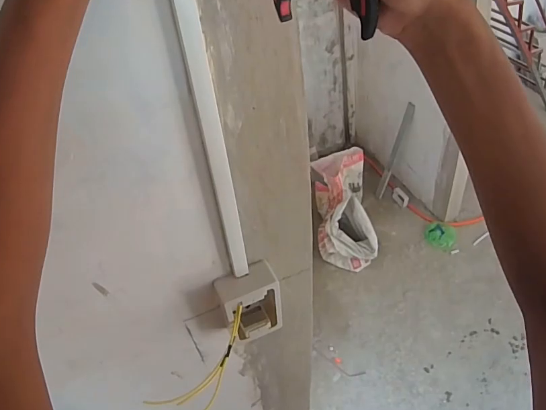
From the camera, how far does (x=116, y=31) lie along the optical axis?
0.292 meters

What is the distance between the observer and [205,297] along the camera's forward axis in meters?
0.545

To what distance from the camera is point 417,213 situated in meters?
2.696

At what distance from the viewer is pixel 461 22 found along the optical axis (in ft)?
0.604

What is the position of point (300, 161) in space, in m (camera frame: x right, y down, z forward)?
(0.032, -0.050, 0.476)

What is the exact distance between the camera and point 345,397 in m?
1.849

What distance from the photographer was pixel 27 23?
14.1cm

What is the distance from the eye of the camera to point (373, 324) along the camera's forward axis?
2.093m

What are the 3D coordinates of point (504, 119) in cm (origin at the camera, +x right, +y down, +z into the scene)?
(14.0, -4.6, 21.5)

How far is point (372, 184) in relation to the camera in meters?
2.893

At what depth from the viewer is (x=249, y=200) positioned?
0.476 metres
